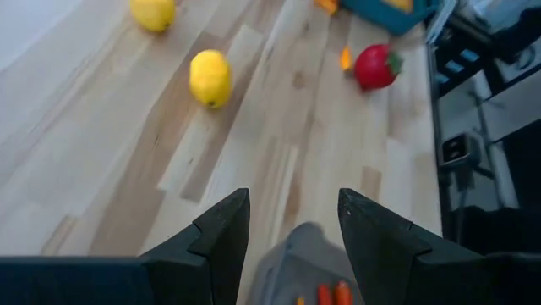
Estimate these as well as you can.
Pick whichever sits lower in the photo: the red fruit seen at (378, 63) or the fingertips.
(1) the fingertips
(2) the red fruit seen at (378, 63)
(1)
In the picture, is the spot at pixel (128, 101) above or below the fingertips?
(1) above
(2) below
(1)
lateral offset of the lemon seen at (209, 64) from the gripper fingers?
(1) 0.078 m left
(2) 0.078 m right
(1)
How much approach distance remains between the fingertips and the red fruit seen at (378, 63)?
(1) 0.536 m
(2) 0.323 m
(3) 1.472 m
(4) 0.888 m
(2)
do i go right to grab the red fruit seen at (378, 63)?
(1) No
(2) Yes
(2)
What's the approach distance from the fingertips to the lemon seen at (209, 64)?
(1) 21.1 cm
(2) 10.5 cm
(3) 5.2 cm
(1)
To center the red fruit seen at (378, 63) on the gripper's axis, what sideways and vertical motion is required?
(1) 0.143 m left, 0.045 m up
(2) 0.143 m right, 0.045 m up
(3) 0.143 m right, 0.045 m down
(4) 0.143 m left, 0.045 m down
(2)
